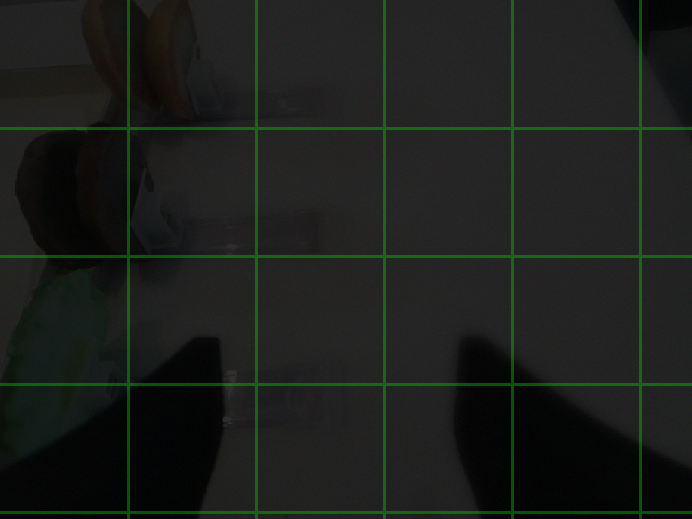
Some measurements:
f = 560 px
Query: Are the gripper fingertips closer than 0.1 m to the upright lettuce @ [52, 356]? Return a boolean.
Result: False
